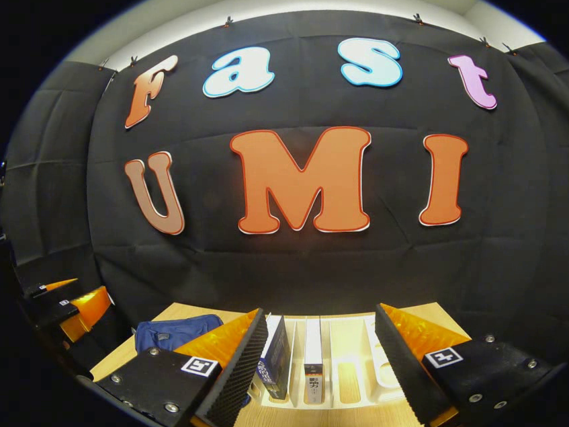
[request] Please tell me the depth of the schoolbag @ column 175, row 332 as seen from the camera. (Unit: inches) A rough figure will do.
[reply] approx. 19 in
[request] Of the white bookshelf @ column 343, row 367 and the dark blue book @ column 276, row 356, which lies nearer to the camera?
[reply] the dark blue book
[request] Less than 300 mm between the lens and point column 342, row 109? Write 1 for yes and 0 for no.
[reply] 0
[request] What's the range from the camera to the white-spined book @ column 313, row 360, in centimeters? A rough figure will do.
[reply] approx. 26 cm
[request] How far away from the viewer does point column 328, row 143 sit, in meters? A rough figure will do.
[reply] approx. 0.50 m
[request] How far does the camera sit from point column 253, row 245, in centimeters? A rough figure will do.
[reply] approx. 62 cm
